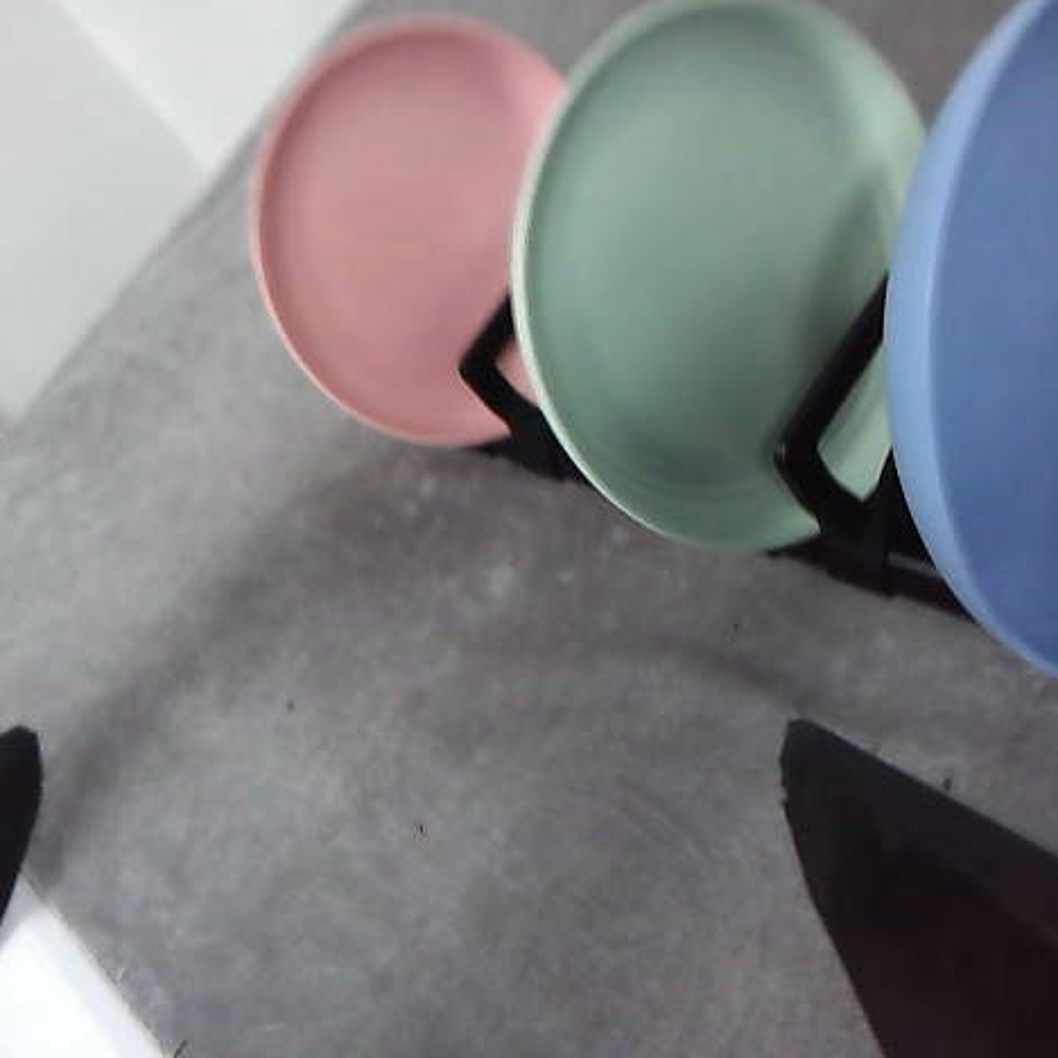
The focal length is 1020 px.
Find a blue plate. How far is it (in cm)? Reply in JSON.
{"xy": [1004, 279], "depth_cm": 27.4}
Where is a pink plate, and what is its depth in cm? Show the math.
Location: (389, 166)
Opposite edges: (362, 419), (428, 19)
Size in the image = √((428 − 362)² + (419 − 19)²) = 405 px
Physical size ≈ 19.0 cm
Depth = focal length × physical size ÷ size in the image = 1020 × 19.0 ÷ 405 = 47.9 cm
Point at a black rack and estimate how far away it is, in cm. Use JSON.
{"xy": [869, 548], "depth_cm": 37.2}
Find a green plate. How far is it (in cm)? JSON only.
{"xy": [717, 181], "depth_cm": 37.5}
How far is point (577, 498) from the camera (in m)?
0.494
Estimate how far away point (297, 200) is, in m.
0.476
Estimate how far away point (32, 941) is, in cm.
53.4
